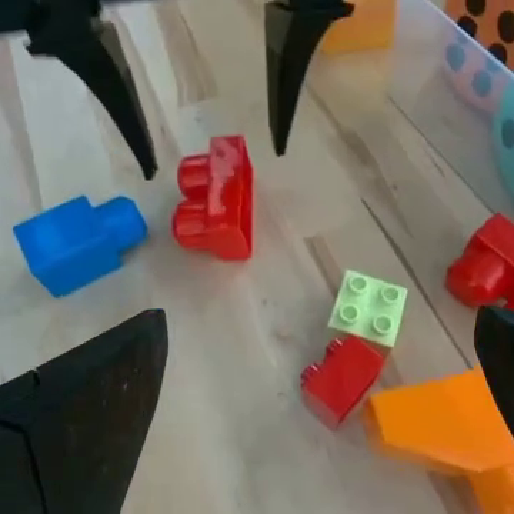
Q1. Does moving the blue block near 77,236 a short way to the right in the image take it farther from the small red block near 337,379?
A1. no

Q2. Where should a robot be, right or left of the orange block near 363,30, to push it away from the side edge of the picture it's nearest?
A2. right

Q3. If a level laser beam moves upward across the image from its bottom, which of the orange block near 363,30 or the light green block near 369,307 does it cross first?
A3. the light green block

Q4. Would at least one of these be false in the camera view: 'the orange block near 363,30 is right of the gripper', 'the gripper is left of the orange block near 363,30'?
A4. no

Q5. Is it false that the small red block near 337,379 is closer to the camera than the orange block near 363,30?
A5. no

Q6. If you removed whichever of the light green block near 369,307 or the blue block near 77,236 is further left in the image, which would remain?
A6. the light green block

